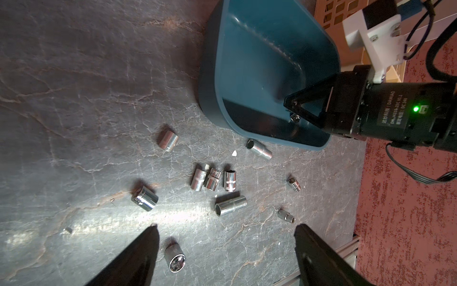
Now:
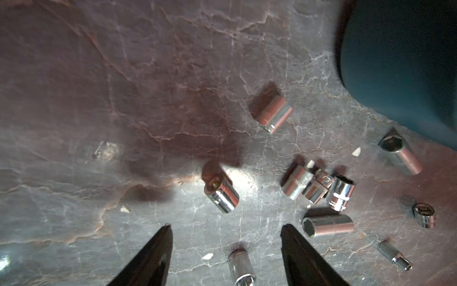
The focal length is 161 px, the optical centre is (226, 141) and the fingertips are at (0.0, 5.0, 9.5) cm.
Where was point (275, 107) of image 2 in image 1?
[168, 137]
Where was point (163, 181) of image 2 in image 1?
[98, 201]
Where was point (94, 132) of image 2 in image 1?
[38, 176]
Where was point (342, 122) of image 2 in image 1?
[218, 138]
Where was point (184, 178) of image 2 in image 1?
[115, 195]
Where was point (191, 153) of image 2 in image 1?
[118, 176]
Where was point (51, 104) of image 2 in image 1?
[2, 163]
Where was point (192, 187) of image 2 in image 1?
[122, 201]
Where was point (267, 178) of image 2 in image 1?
[179, 182]
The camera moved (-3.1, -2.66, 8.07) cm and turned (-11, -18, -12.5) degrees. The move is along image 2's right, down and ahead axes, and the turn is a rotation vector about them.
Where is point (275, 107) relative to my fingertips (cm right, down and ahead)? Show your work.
In image 1: (168, 137)
Lens distortion: small
Corrected for the turn = (168, 137) rotated by (11, 18, 12.5) degrees = (225, 100)
Disparity in x = 225 - 275 = -50 px
Pixels from centre = 225 - 226 = -1 px
Depth = (focal length × move right - pixels from centre × move ahead) / disparity = (161 × (-3.1) - (-1) × 8.07) / (-50) = (-499.1 - (-8.07)) / (-50) = -491.03 / (-50) = 9.8 cm
Right of the camera ≈ 3.0 cm
Down from the camera ≈ -1.9 cm
From the fingertips = (right, down, depth) - fingertips = (3.0, -1.9, 9.8) - (0.0, 5.0, 9.5) = (3.0, -6.9, 0.3) cm
Would closing now pinch that exact spot? no
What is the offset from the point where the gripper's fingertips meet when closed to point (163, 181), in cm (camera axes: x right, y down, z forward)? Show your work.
In image 1: (98, 201)
Lens distortion: small, but non-square pixels can throw off triangulation
Estimated depth ≈ 10.7 cm
Right of the camera ≈ -4.2 cm
Down from the camera ≈ 2.5 cm
From the fingertips = (right, down, depth) - fingertips = (-4.2, 2.5, 10.7) - (0.0, 5.0, 9.5) = (-4.2, -2.5, 1.2) cm
Would closing now pinch that exact spot? no
